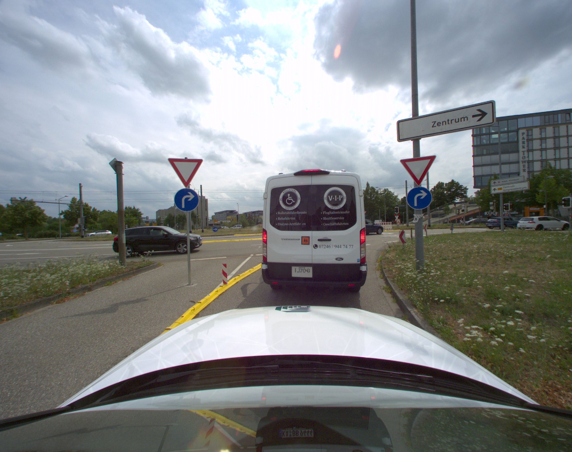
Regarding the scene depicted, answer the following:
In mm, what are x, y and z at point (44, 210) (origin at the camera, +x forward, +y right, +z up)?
(48559, -55601, 3130)

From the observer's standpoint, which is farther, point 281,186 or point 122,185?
point 122,185

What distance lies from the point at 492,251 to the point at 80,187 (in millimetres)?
48999

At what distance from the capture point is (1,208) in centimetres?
4908

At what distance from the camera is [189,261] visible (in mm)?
8937

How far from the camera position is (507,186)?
18.7 meters

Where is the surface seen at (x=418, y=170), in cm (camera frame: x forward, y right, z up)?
(562, 336, 140)

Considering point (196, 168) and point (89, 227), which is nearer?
point (196, 168)

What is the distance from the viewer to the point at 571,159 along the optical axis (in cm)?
5636

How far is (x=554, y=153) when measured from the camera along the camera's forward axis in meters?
57.1

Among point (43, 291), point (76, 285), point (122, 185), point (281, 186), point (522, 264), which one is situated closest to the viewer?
point (281, 186)

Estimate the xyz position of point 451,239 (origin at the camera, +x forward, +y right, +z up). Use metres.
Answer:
(13.56, 10.23, -0.90)

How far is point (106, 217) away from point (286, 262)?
99763mm

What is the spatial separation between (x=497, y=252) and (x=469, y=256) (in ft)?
5.67

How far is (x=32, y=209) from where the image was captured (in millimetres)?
47124

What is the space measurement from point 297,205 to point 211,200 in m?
2.67

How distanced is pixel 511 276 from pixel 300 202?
5059 mm

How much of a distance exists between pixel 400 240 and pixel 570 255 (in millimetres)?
4984

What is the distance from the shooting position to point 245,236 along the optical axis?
22.8 m

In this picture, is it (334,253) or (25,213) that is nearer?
(334,253)

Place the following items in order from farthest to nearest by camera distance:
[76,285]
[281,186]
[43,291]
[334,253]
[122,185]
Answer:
1. [122,185]
2. [76,285]
3. [43,291]
4. [281,186]
5. [334,253]

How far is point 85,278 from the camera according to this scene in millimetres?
5427

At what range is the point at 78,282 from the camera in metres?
5.14
